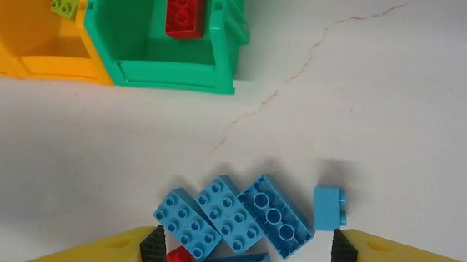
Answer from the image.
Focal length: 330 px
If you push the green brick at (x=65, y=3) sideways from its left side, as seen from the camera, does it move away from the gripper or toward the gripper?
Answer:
toward the gripper
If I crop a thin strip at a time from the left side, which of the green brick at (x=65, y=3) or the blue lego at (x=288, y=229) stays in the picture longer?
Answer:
the blue lego
